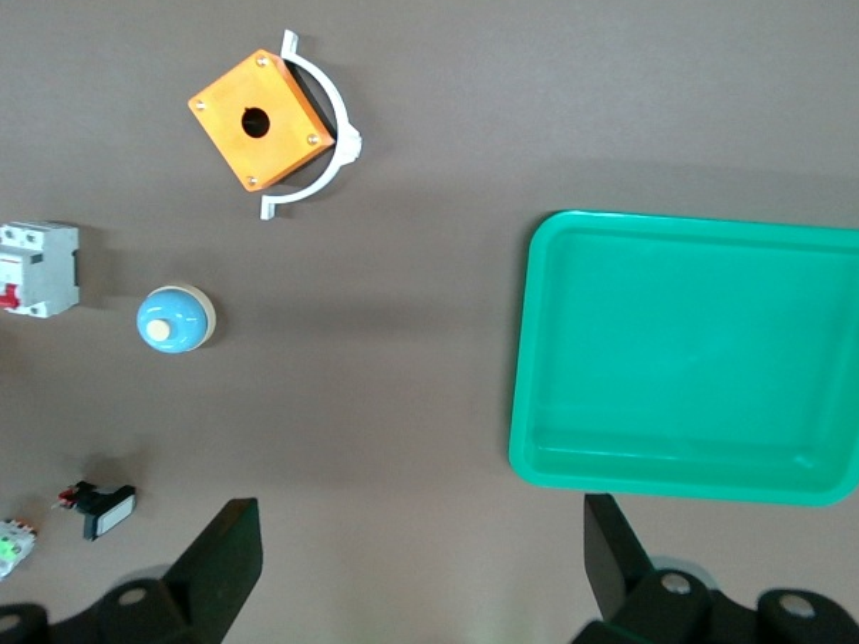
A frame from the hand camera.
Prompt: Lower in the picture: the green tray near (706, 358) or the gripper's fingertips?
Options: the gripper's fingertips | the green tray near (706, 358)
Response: the gripper's fingertips

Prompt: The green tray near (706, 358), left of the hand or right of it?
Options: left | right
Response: right

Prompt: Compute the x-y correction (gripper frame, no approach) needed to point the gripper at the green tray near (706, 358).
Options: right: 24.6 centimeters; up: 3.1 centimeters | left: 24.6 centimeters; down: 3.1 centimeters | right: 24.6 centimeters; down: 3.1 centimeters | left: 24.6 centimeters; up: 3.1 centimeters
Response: right: 24.6 centimeters; down: 3.1 centimeters

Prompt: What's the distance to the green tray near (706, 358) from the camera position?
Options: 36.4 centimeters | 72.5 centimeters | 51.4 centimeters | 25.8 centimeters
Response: 51.4 centimeters

